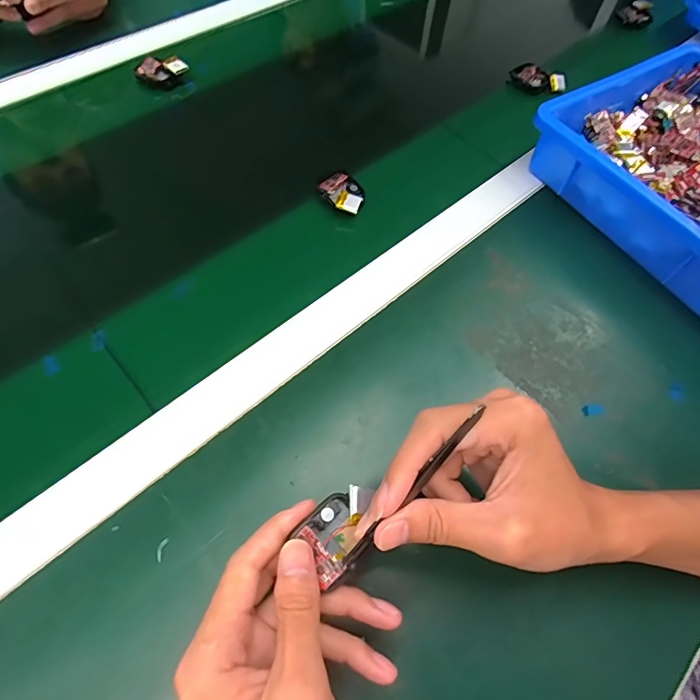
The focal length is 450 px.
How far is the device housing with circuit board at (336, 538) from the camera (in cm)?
24.1
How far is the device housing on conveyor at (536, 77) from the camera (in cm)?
54.4
